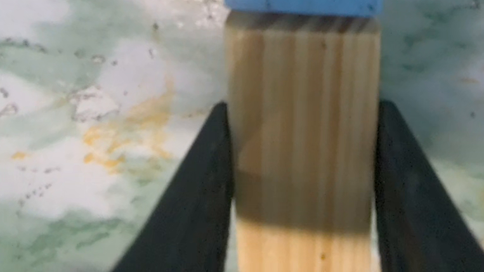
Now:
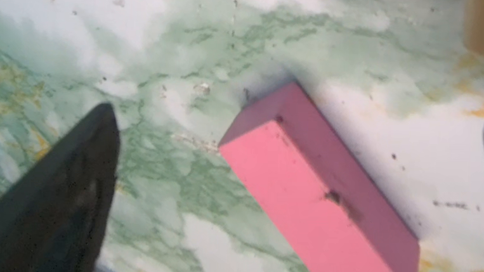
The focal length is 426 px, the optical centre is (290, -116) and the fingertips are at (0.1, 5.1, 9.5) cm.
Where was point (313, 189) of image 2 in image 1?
out of view
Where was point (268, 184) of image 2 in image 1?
out of view
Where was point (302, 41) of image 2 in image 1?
[96, 245]
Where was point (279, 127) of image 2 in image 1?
out of view
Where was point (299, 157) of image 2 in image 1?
out of view
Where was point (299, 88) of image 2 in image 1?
out of view
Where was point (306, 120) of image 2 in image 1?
out of view
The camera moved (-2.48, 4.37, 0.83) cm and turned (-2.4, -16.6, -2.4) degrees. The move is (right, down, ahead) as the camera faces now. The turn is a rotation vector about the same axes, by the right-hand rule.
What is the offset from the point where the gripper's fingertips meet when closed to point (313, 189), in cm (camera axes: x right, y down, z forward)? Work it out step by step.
Same point in image 1: out of view, so can't triangulate
Depth ≈ 11.8 cm
Right of the camera ≈ 0.6 cm
Down from the camera ≈ 7.9 cm
From the fingertips = (right, down, depth) − fingertips = (0.6, 7.9, 11.8) − (0.1, 5.1, 9.5) = (0.5, 2.8, 2.3) cm
Would closing now pinch that exact spot? no
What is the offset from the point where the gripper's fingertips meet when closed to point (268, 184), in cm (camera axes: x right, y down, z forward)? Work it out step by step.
Same point in image 1: out of view, so can't triangulate
Depth ≈ 12.5 cm
Right of the camera ≈ -0.7 cm
Down from the camera ≈ 8.2 cm
From the fingertips = (right, down, depth) − fingertips = (-0.7, 8.2, 12.5) − (0.1, 5.1, 9.5) = (-0.8, 3.1, 3.0) cm
Would closing now pinch that exact spot? no
